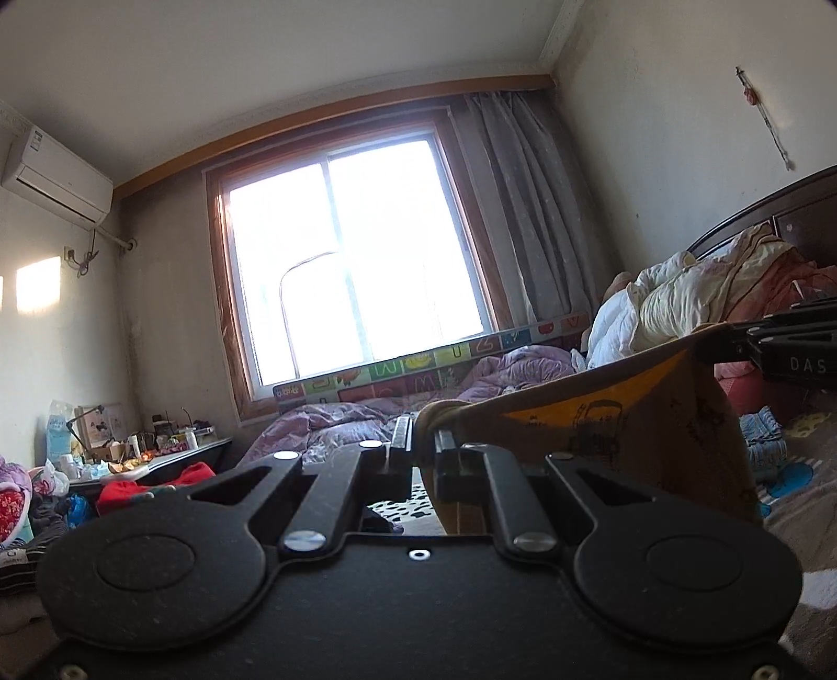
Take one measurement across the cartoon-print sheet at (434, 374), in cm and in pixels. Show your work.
True size ≈ 20.6 cm
Endpoints: (429, 350), (438, 389)
Size in the image = √((438 - 429)² + (389 - 350)²) = 40 px
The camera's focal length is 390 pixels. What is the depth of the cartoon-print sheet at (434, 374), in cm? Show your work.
Distance from the camera = focal length · true size / size in the image = 390 · 20.6 / 40 = 200.9 cm
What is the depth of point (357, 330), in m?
2.090
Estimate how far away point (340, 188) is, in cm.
218.5
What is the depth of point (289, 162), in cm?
216.8
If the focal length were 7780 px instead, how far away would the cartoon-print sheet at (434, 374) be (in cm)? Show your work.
Distance from the camera = focal length · true size / size in the image = 7780 · 20.6 / 40 = 4006.7 cm
